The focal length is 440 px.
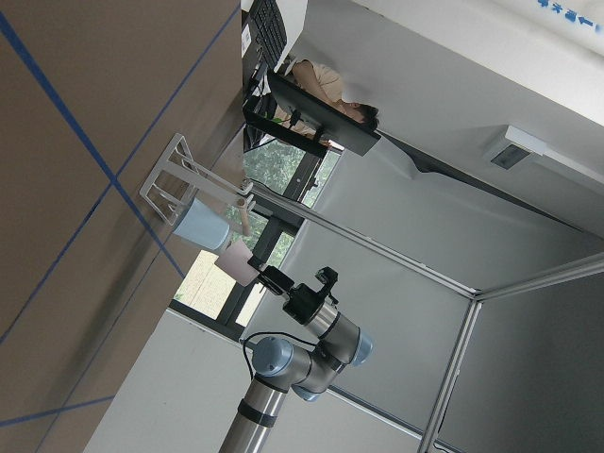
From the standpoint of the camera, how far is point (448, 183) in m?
3.124

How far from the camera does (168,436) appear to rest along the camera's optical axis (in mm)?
2200

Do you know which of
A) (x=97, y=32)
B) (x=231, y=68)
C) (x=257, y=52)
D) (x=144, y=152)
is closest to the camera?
(x=97, y=32)

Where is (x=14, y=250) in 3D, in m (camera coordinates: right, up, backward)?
(-0.337, -0.025, -0.512)

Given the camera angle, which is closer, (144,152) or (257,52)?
(144,152)

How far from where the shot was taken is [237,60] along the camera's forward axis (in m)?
0.912

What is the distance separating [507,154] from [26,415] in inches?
103.16

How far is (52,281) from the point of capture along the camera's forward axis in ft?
2.060

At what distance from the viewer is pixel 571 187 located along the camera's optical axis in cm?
274.3

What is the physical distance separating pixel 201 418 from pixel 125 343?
50.86 inches

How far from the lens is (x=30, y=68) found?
40.5 cm

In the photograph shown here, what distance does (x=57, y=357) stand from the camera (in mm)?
765

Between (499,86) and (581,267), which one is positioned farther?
(499,86)

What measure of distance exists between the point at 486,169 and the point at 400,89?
2.802 ft

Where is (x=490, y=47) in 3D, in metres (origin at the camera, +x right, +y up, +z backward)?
(0.958, 0.927, -2.236)

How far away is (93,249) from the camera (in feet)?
2.320

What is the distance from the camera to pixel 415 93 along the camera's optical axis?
8.614 feet

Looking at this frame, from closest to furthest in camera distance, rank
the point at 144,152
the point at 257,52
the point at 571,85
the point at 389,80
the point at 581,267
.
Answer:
the point at 144,152 → the point at 581,267 → the point at 257,52 → the point at 571,85 → the point at 389,80

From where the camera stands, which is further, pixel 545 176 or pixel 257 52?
pixel 545 176

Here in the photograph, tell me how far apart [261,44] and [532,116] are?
1.736 metres

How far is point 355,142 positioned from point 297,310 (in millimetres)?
520

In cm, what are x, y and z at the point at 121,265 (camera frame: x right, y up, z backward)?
(-35.0, -7.1, -84.7)

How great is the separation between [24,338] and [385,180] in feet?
8.883
